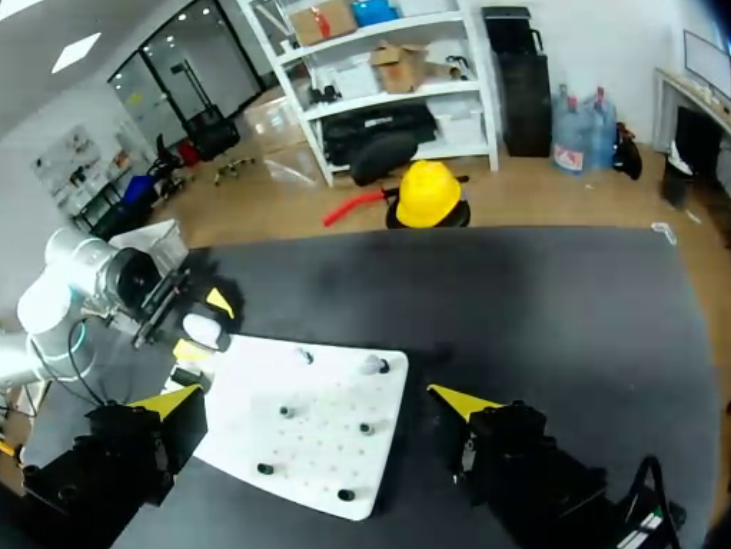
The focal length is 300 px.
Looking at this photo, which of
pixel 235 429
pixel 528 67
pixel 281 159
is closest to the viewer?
pixel 235 429

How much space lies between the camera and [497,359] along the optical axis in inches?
10.08

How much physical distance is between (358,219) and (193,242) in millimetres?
1445

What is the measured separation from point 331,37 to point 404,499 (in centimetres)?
178.4

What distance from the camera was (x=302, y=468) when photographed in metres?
0.223

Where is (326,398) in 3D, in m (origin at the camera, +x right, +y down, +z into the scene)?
(-0.034, 0.116, 0.267)

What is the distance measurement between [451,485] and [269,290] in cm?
32.9

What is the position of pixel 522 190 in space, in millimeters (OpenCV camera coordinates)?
(916, -480, 1534)

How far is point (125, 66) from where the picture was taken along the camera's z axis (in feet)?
8.221

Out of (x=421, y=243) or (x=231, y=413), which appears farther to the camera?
(x=421, y=243)

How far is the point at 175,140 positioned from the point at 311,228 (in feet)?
11.546

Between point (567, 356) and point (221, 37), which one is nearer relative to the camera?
point (567, 356)

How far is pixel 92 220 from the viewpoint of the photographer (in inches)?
103.19

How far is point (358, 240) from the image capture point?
1.384ft

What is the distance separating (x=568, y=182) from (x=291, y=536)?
2000mm

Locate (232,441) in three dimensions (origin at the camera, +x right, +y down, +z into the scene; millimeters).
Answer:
(-131, 171, 253)

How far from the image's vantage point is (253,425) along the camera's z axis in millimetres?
262

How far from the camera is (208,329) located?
0.319 meters

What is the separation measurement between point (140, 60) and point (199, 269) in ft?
14.955

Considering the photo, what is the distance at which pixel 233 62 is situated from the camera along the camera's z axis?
2.955m

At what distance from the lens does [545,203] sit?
142.0cm

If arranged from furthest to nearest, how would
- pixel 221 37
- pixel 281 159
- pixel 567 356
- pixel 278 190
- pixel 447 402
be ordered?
pixel 221 37 > pixel 278 190 > pixel 281 159 > pixel 567 356 > pixel 447 402

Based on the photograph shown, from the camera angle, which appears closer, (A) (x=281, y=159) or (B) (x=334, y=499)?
(B) (x=334, y=499)
